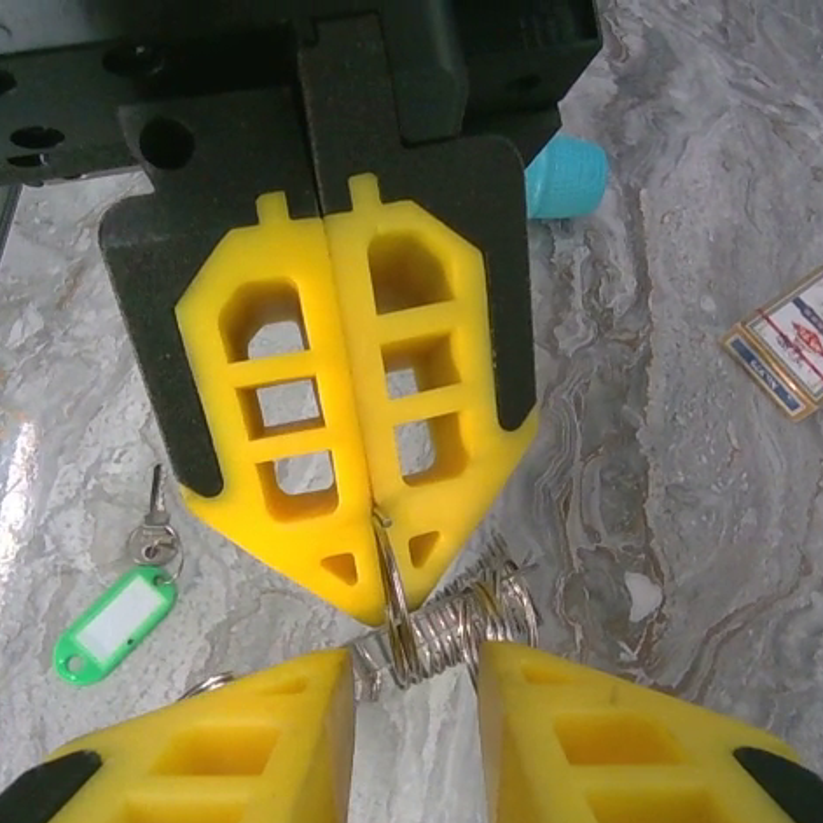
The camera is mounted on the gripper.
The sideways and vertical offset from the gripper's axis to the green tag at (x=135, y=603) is 4 in left and 4 in down.
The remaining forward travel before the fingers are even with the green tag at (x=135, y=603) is 5 in.
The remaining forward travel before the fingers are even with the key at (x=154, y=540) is 6 in.
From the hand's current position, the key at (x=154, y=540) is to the left.
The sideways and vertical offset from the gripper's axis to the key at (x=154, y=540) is 4 in left and 3 in down.
